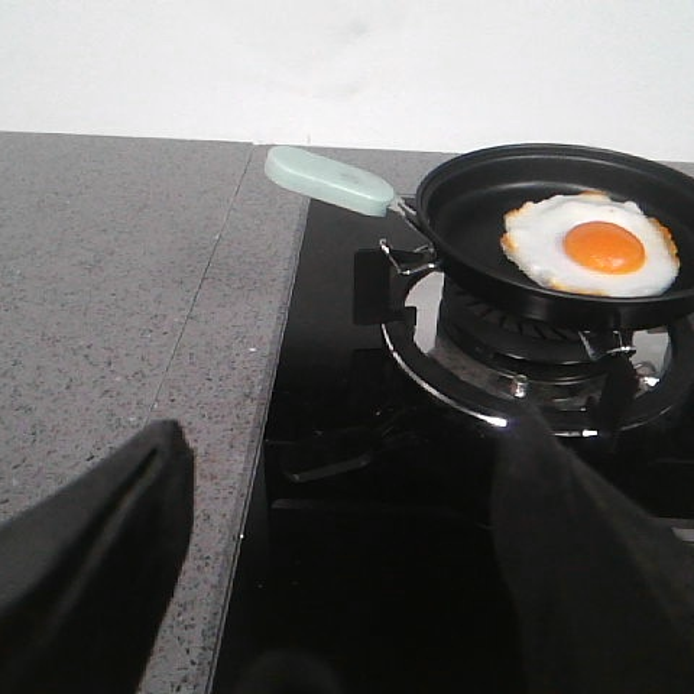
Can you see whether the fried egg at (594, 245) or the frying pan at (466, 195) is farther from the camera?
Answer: frying pan
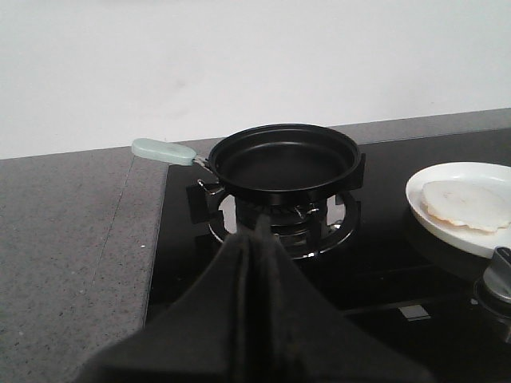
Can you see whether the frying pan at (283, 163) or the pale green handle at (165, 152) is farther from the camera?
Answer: frying pan
